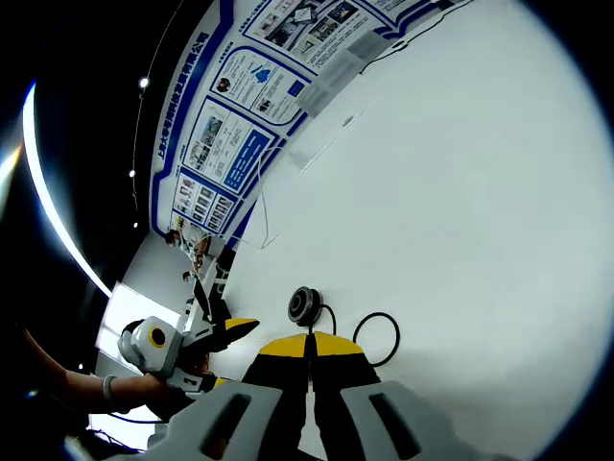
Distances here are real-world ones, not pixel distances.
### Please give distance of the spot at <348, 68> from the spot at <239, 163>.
2.037 meters

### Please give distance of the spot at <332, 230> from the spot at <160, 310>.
4.710 meters

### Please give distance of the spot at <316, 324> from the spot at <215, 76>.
2.478 meters

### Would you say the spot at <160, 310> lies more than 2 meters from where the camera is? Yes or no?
yes

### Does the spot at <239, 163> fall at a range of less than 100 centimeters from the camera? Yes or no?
no

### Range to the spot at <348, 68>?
0.742 meters

